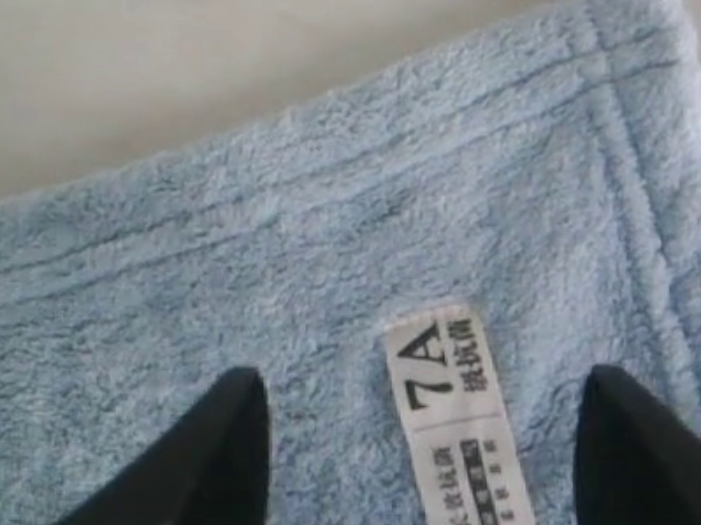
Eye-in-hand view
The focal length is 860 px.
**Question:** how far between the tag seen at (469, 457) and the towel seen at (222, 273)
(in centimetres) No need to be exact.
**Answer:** about 6 cm

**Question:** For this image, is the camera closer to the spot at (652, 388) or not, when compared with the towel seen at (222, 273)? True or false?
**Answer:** true

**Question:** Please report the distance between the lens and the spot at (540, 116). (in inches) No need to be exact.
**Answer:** about 6 in

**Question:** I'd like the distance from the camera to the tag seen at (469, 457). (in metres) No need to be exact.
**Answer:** about 0.16 m

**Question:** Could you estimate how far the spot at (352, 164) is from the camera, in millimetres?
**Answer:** about 170 mm

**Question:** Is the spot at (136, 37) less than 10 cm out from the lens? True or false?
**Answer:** false

